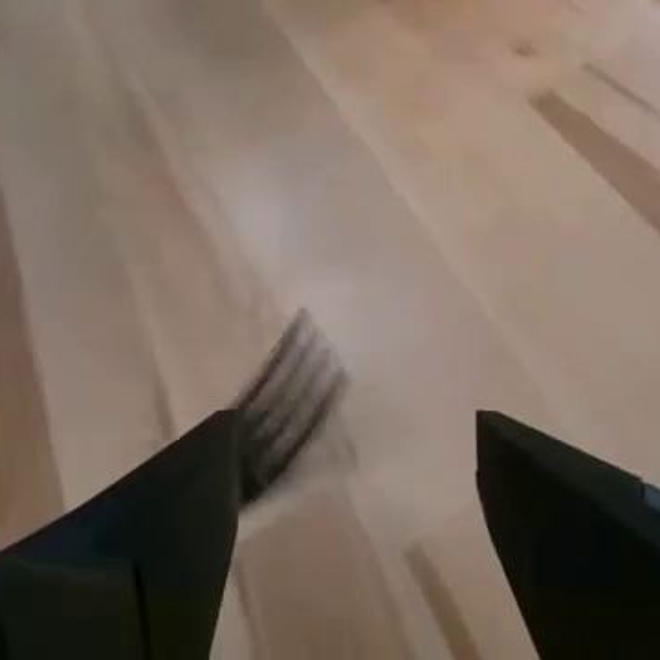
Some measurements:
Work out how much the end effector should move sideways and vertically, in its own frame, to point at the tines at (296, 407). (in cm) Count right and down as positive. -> [-1.4, 2.2]
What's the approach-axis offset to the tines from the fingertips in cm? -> 5.1
